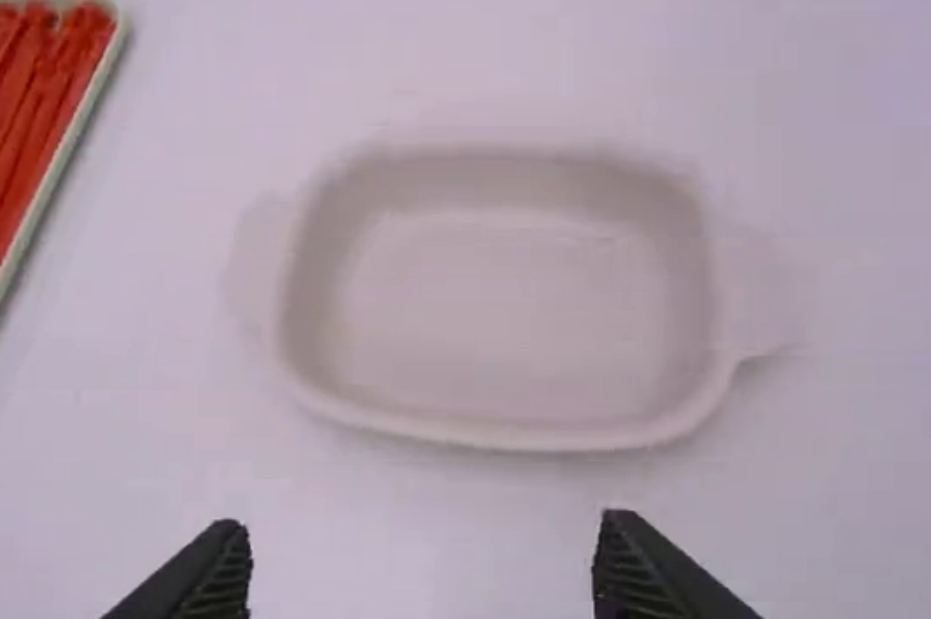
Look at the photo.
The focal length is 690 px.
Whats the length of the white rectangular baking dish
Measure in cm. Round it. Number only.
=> 22
